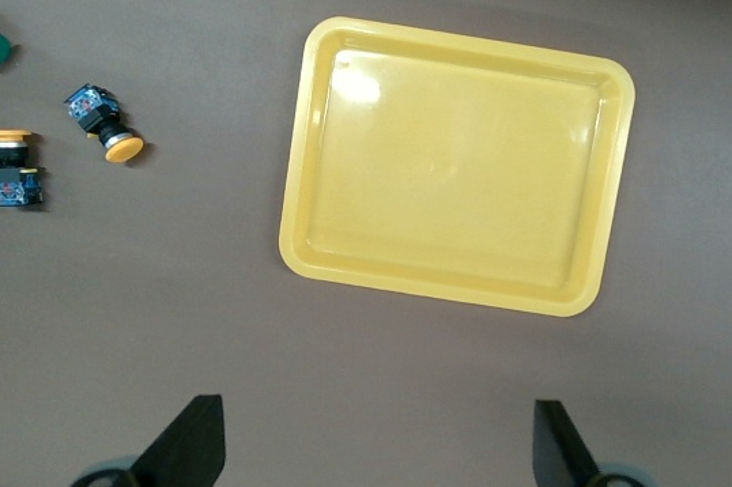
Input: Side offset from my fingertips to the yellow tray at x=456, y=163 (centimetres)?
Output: 5.5 to the right
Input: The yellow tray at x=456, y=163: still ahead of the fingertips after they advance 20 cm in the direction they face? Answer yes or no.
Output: yes
